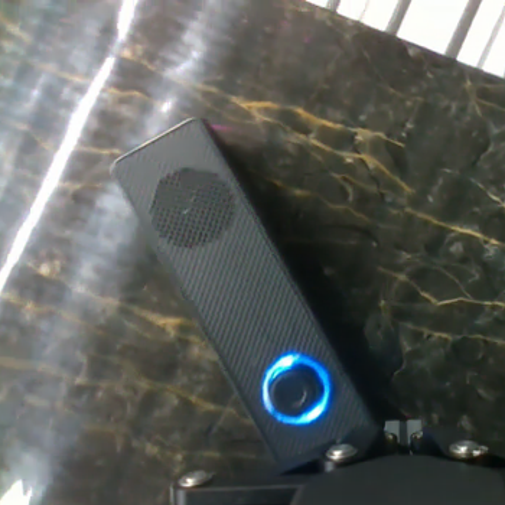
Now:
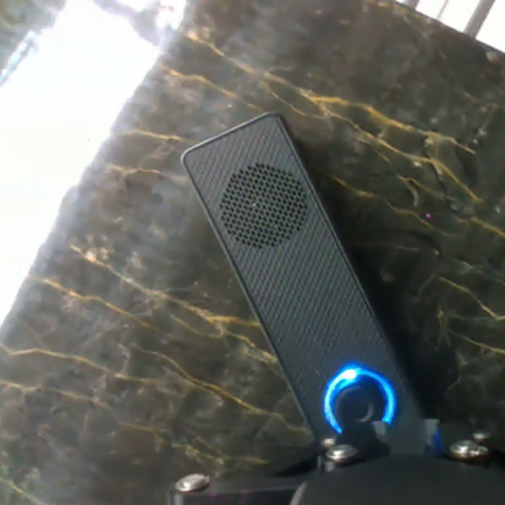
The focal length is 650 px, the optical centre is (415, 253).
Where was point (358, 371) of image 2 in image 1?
[294, 361]
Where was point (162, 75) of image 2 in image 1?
[100, 94]
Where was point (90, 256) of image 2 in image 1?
[43, 269]
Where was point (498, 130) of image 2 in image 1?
[425, 122]
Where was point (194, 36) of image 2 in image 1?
[128, 54]
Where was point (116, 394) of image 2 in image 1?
[76, 399]
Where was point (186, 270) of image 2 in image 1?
[135, 276]
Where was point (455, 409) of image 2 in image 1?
[401, 393]
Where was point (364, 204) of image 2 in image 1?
[301, 202]
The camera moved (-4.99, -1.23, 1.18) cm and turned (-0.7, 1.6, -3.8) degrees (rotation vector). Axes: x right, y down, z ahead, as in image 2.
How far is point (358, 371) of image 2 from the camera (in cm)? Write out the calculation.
Match in image 1: (294, 361)
Lens distortion: small
With the camera's turn undone = (294, 361) rotated by (0.7, -1.6, 3.8) degrees = (269, 345)
Disparity in x = 269 − 358 = -89 px
Pixels from centre = 269 − 415 = -146 px
Depth = (focal length × move right − pixels from centre × move ahead) / disparity = (650 × (-4.99) − (-146) × 1.18) / (-89) = (-3243.5 − (-172.28)) / (-89) = -3071.22 / (-89) = 34.5 cm
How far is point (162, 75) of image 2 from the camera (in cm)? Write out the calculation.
Match in image 1: (100, 94)
Lens distortion: small
With the camera's turn undone = (100, 94) rotated by (0.7, -1.6, 3.8) degrees = (88, 62)
Disparity in x = 88 − 162 = -74 px
Pixels from centre = 88 − 415 = -327 px
Depth = (focal length × move right − pixels from centre × move ahead) / disparity = (650 × (-4.99) − (-327) × 1.18) / (-74) = (-3243.5 − (-385.86)) / (-74) = -2857.64 / (-74) = 38.6 cm
